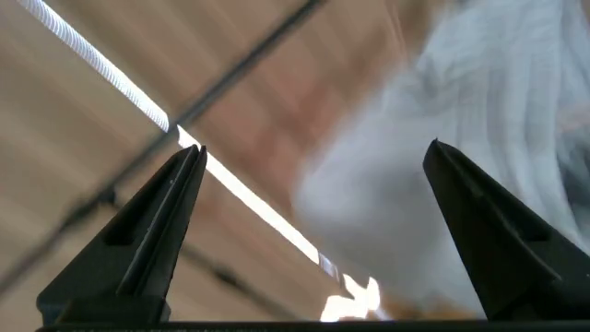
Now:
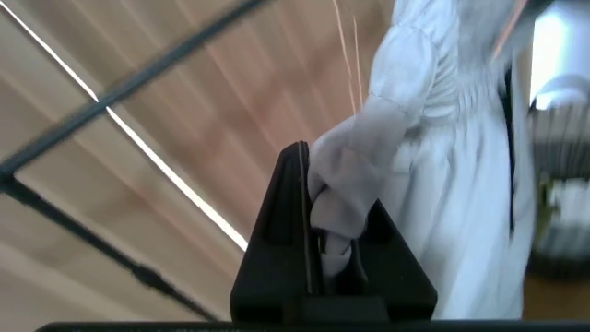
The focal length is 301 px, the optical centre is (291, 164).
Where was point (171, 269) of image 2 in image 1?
[239, 270]
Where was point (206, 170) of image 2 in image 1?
[264, 174]
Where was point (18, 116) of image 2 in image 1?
[106, 144]
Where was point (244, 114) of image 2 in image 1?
[295, 118]
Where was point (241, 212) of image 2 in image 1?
[299, 212]
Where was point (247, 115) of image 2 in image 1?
[297, 119]
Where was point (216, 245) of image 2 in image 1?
[278, 245]
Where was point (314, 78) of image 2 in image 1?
[359, 74]
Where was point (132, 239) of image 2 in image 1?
[204, 243]
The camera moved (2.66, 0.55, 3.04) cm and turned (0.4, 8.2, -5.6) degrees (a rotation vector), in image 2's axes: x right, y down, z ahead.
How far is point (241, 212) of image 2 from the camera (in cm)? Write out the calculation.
Same point in image 1: (299, 212)
Lens distortion: small
With the camera's turn undone = (299, 212) rotated by (-0.4, -8.2, 5.6) degrees = (251, 213)
Shift in x = 251 - 241 = 10 px
Pixels from centre = 251 - 291 = -40 px
Depth = (focal length * move right - pixels from centre * move ahead) / shift = (301 * 2.66 - (-40) * 3.04) / 10 = (800.66 - (-121.6)) / 10 = 922.26 / 10 = 92.2 cm
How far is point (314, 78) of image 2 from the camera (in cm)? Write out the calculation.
Same point in image 1: (359, 74)
Lens distortion: small
With the camera's turn undone = (359, 74) rotated by (-0.4, -8.2, 5.6) degrees = (323, 83)
Shift in x = 323 - 314 = 9 px, too small to triangulate
Depth by eye ~ 81.9 cm
